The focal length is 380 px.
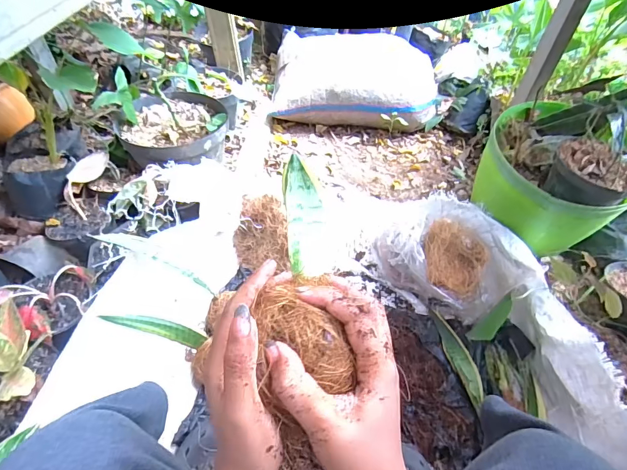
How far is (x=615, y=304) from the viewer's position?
727 millimetres

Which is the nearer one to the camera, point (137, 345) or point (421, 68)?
point (137, 345)

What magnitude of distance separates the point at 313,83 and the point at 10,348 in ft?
3.512

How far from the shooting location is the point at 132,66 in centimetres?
129.0

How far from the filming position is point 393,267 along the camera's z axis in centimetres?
87.9

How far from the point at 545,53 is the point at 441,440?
3.030 ft

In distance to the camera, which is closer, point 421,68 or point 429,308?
point 429,308

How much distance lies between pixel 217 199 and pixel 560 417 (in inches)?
34.45

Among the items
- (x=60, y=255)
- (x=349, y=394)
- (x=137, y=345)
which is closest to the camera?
(x=349, y=394)

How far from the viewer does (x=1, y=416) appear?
609mm

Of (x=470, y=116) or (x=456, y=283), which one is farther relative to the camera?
(x=470, y=116)

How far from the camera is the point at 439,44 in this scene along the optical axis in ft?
5.412

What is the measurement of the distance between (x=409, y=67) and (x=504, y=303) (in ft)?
2.971

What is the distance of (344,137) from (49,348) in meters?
1.053

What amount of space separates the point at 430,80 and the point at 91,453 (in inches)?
54.73

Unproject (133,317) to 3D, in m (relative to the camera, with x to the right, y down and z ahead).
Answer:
(-0.316, 0.145, 0.665)

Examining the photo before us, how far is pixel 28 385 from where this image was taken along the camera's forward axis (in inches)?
21.58

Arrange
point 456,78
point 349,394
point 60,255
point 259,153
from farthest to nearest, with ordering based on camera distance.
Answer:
1. point 456,78
2. point 259,153
3. point 60,255
4. point 349,394

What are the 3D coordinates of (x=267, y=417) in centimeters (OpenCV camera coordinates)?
(-2.7, 10.9, 22.5)

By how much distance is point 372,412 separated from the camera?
0.758 ft

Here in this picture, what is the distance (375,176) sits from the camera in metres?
1.219

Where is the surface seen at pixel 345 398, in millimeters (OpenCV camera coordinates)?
(20, 103, 237)

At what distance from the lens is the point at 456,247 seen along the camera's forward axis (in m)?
0.847
